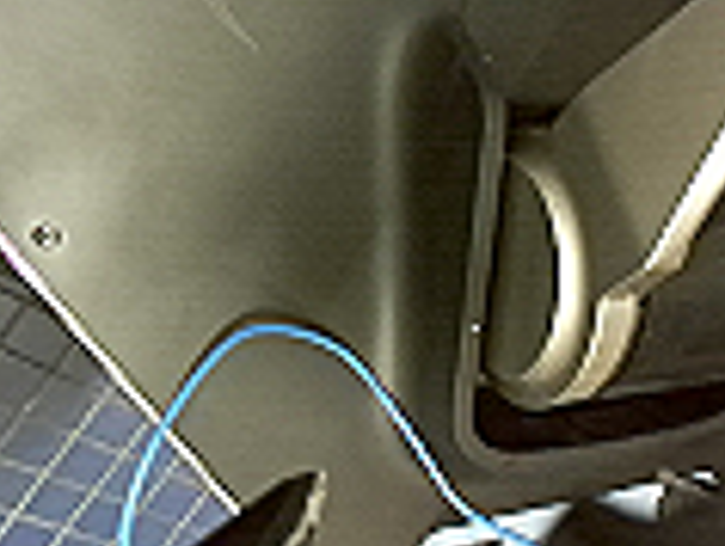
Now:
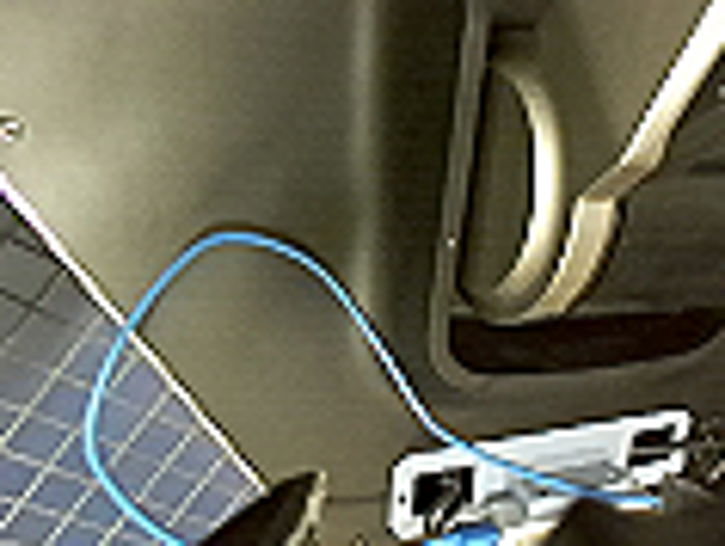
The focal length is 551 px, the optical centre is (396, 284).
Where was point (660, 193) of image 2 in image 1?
[683, 287]
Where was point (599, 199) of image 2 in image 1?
[623, 298]
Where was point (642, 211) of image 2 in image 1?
[665, 305]
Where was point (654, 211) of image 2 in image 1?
[677, 305]
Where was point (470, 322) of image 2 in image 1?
[493, 398]
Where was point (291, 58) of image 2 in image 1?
[316, 155]
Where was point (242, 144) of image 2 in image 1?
[270, 238]
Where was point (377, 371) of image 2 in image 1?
[402, 451]
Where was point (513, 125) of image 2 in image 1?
[531, 215]
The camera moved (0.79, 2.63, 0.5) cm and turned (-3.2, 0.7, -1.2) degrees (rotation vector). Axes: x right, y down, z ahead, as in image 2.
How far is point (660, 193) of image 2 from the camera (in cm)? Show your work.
Match in image 1: (683, 287)
Lens distortion: small
Corrected for the turn = (683, 287) rotated by (3.2, -0.7, 1.2) degrees = (675, 262)
Disparity in y = 262 - 193 = 69 px
Pixels from centre = 262 - 284 = -22 px
Depth = (focal length × move down - pixels from centre × move ahead) / disparity = (551 × 2.63 - (-22) × 0.5) / 69 = (1449.13 - (-11)) / 69 = 1460.13 / 69 = 21.2 cm
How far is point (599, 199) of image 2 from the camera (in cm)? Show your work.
Match in image 1: (623, 298)
Lens distortion: small
Corrected for the turn = (623, 298) rotated by (3.2, -0.7, 1.2) degrees = (615, 272)
Disparity in y = 272 - 199 = 73 px
Pixels from centre = 272 - 284 = -12 px
Depth = (focal length × move down - pixels from centre × move ahead) / disparity = (551 × 2.63 - (-12) × 0.5) / 73 = (1449.13 - (-6)) / 73 = 1455.13 / 73 = 19.9 cm
